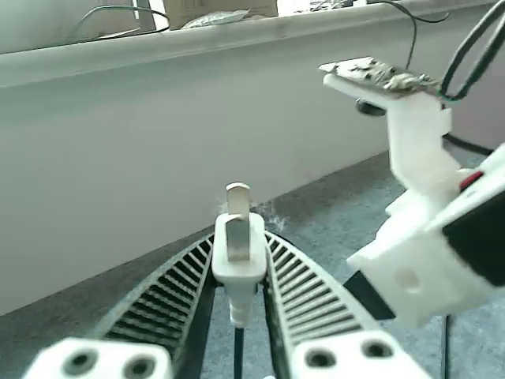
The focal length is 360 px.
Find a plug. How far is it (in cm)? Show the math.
Pixel: (239, 250)
Edges: (212, 255), (266, 255)
Apparent size = 266 - 212 = 54 px
Real size ~ 1.7 cm
Distance = focal length * real size / apparent size = 360 * 1.7 / 54 = 11.3 cm
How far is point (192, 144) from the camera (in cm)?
46.5
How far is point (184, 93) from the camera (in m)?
0.438
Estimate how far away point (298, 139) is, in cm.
55.8
